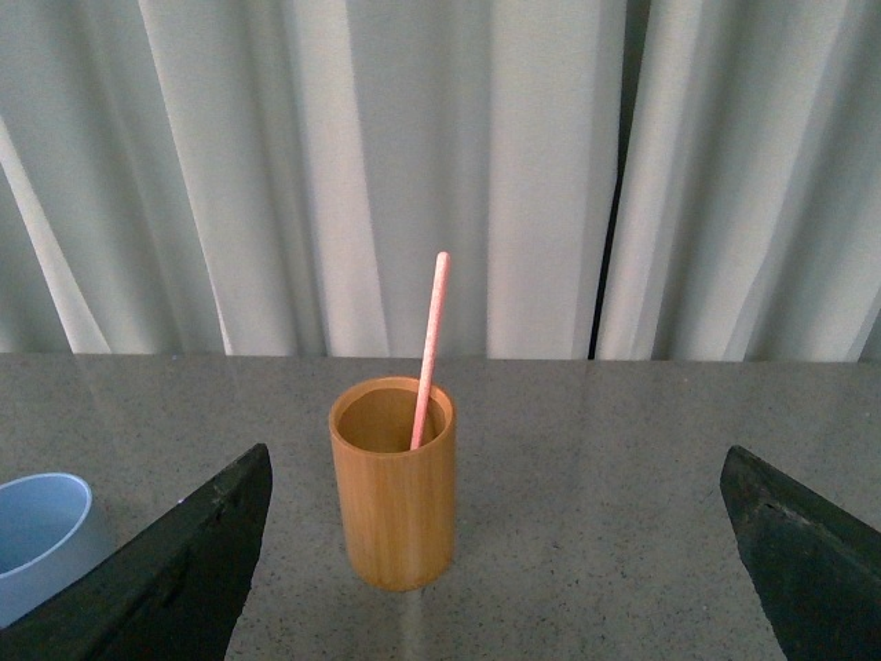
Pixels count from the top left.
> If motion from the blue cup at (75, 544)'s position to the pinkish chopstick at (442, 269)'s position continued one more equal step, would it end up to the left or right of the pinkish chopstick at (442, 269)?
right
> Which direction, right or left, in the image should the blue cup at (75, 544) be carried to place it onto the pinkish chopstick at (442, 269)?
right
